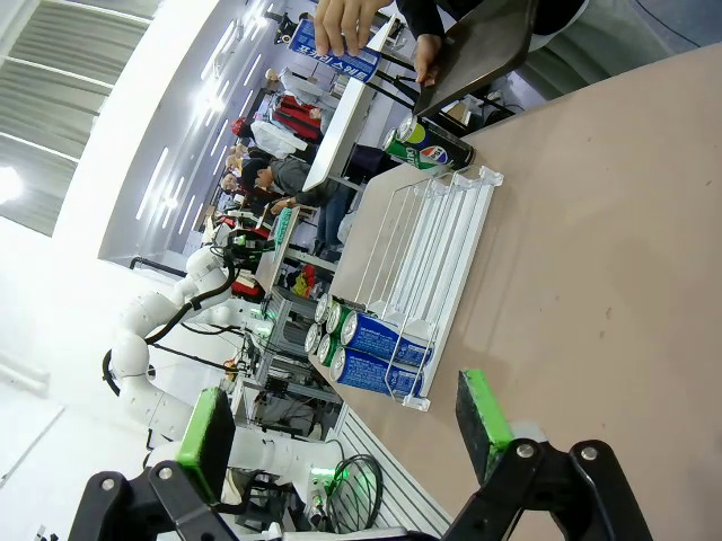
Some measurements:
Query: whether pixel (668,358) is farther from the viewer than pixel (238,17)
Result: nope
Query: whether pixel (291,414) is farther from the viewer than pixel (379,468)
Result: yep
Query: whether pixel (551,480) is farther from the viewer than pixel (530,125)
Result: nope
Query: Estimate the true distance between pixel (379,468) and pixel (530,125). Roughly is fine.
Result: around 80 cm
Query: Looking at this photo, what's the depth of pixel (98,209)? Roughly is fine.
Result: around 393 cm
